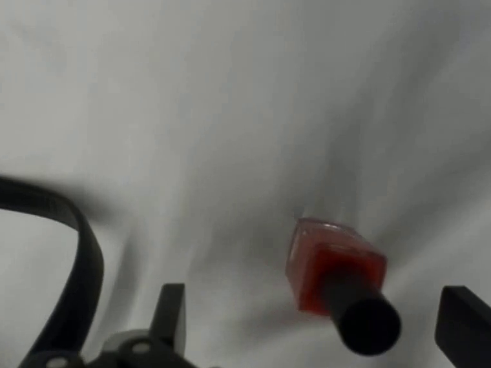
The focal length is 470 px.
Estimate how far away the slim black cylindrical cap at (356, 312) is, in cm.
13.4
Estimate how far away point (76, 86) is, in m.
0.196
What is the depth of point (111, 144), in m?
0.200
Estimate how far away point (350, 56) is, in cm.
18.9
